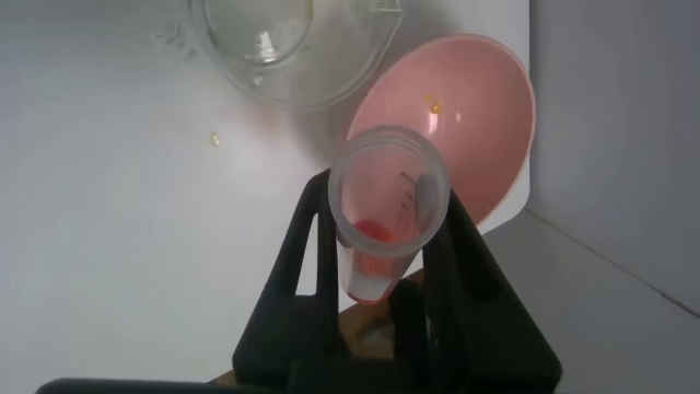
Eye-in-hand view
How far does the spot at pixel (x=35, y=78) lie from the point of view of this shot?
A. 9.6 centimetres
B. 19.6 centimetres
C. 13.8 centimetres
B
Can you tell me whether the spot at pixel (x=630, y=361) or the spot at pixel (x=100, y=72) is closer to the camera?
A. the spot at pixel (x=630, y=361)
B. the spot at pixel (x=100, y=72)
B
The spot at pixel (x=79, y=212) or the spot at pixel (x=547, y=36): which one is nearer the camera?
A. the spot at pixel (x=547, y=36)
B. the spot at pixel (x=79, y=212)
B
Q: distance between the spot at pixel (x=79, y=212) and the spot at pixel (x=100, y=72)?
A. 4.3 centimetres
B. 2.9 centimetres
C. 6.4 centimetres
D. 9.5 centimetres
D
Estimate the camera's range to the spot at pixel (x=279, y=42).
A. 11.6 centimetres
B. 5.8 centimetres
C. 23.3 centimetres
C
